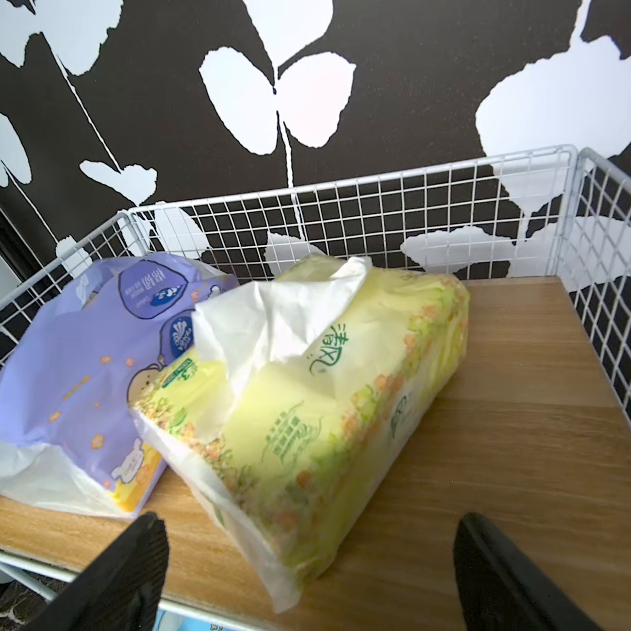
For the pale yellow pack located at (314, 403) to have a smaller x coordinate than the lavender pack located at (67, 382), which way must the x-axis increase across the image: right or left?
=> left
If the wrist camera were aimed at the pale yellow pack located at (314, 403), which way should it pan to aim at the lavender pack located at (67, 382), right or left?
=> left
